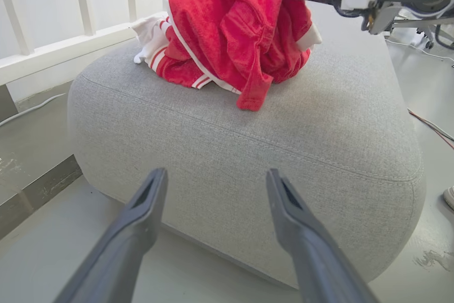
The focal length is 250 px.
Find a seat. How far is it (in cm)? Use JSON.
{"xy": [264, 140], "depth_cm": 29.7}
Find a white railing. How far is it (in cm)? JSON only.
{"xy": [35, 53], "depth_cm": 57.6}
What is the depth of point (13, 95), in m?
0.74
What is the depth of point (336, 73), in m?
0.39
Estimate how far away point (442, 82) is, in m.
1.57
